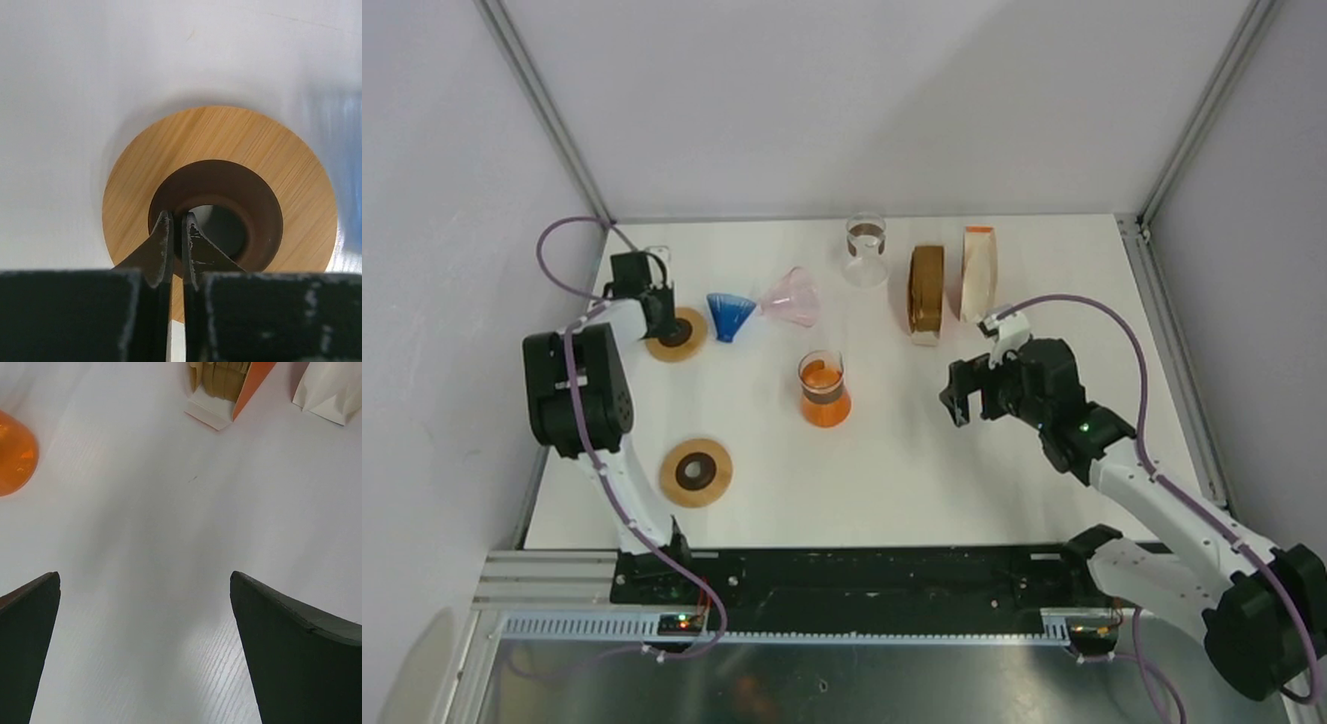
The filters at pixel column 226, row 381 is on the left or the right of the end effector? Confirmed: right.
Along the approach direction, how far is the filters at pixel column 226, row 381 past the fingertips? It's 21.0 centimetres.
